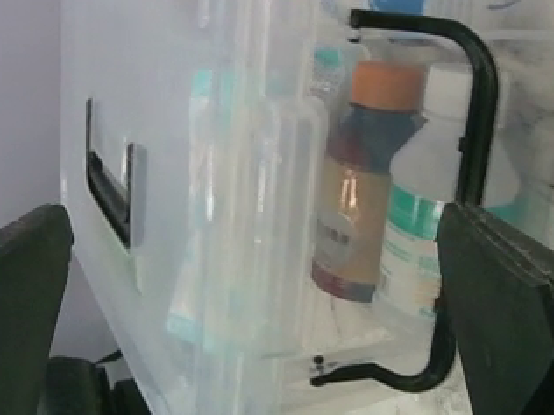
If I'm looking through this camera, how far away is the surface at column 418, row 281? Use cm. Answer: The camera is 24.8 cm from the surface at column 418, row 281.
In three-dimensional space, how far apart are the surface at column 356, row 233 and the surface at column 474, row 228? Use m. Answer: Somewhere around 0.158 m.
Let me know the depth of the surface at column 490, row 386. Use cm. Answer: About 12.0 cm from the camera.
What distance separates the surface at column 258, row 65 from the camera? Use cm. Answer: About 16.4 cm from the camera.
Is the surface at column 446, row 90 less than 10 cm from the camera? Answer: No
